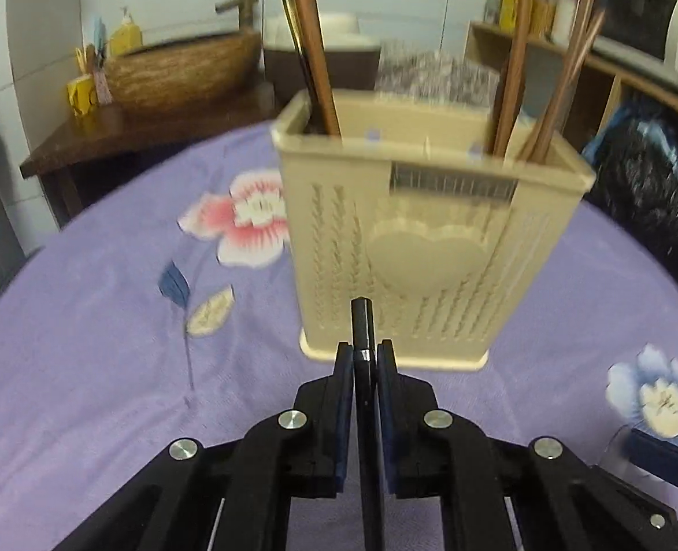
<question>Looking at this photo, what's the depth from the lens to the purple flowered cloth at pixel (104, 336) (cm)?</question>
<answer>about 23.6 cm</answer>
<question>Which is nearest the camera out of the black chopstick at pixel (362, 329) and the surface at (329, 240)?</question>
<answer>the black chopstick at pixel (362, 329)</answer>
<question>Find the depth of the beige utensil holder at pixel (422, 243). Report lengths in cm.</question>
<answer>about 15.7 cm</answer>
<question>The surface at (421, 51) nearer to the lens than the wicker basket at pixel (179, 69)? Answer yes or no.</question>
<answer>no</answer>
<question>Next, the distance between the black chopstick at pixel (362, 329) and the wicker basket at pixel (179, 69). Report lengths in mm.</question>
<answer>about 662 mm</answer>
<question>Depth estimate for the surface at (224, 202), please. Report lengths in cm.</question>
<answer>about 36.8 cm</answer>
